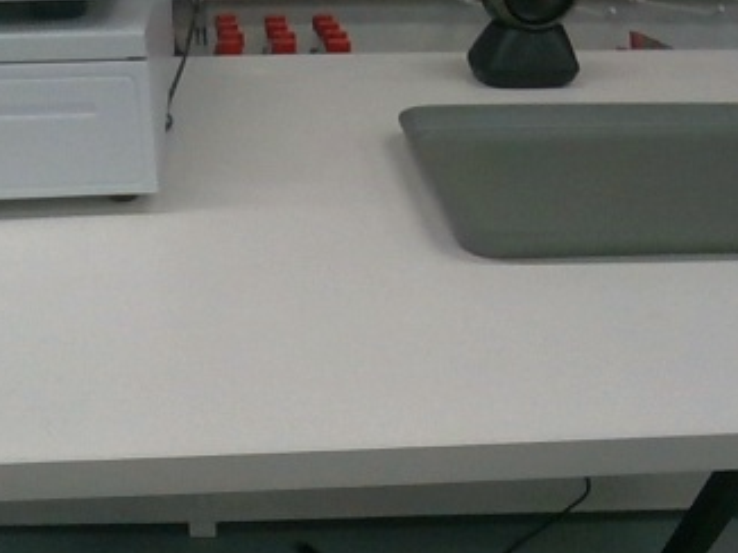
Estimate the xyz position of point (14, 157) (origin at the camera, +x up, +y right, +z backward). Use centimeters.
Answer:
(7.2, -21.3, -54.2)

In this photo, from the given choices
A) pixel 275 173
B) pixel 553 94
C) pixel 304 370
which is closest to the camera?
pixel 304 370

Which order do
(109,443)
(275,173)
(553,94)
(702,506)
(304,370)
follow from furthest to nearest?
(702,506), (553,94), (275,173), (304,370), (109,443)

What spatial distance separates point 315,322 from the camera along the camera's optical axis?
1.483ft

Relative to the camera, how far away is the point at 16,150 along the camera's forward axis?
0.540 m

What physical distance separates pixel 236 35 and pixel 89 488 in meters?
0.957

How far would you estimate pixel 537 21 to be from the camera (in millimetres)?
869

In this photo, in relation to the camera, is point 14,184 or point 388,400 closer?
point 388,400

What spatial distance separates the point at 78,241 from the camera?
1.747 feet

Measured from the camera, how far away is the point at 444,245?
542 millimetres

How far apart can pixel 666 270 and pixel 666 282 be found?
0.014 meters

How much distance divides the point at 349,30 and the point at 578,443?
115.9cm

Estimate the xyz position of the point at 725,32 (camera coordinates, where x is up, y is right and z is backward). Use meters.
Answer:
(0.378, 0.552, -1.513)

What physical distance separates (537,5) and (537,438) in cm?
59.7

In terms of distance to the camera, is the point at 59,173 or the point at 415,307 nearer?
the point at 415,307

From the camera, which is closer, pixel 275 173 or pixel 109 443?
pixel 109 443

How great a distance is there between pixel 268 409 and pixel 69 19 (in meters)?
0.306

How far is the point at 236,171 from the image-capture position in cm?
65.1

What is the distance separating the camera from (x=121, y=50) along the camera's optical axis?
0.530 meters

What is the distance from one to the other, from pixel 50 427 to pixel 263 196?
279mm

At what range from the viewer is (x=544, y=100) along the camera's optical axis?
844 mm

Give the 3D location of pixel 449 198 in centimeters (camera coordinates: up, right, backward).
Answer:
(4.9, 4.9, -58.8)

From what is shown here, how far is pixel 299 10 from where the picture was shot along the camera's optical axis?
141.0cm
